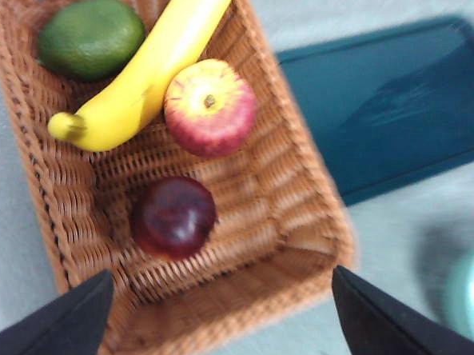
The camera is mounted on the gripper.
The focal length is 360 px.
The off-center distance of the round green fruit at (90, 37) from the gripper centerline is 9.9 centimetres left.
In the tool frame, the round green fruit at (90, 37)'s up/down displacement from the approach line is 8.3 centimetres up.
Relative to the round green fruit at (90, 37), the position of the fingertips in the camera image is lower.
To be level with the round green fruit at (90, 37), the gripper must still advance 18.6 centimetres.
